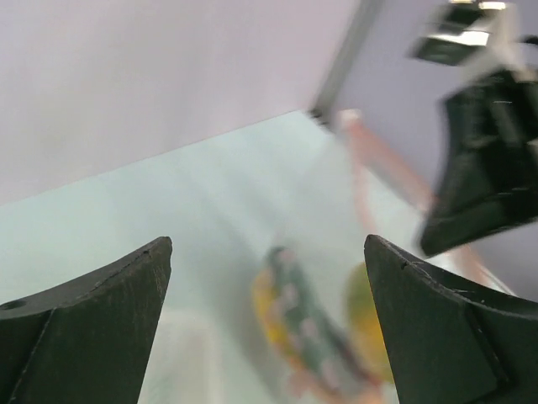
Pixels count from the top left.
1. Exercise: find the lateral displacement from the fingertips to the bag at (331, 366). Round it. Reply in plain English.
Laterally, the bag at (331, 366) lies away from the gripper tips by 7 cm right.
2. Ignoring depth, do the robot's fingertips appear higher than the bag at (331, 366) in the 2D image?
Yes.
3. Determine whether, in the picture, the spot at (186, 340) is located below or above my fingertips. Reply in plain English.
In the picture, the spot at (186, 340) is below the fingertips.
